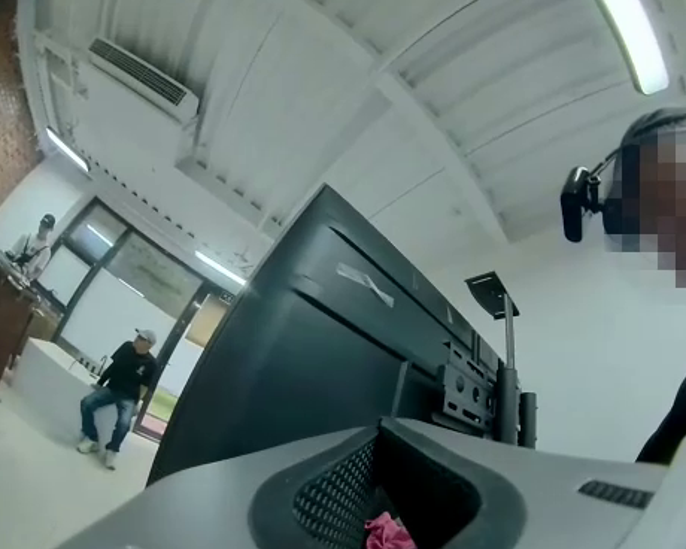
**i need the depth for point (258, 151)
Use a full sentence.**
Along the camera's viewing axis, point (258, 151) is 186.9 centimetres out.

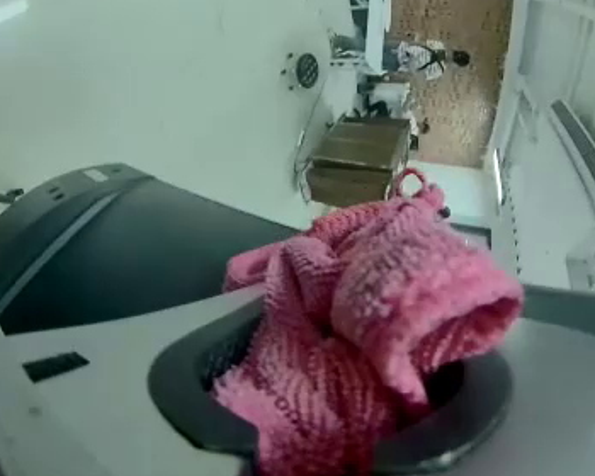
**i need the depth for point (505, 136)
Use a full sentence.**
Along the camera's viewing axis, point (505, 136) is 317.7 centimetres out.

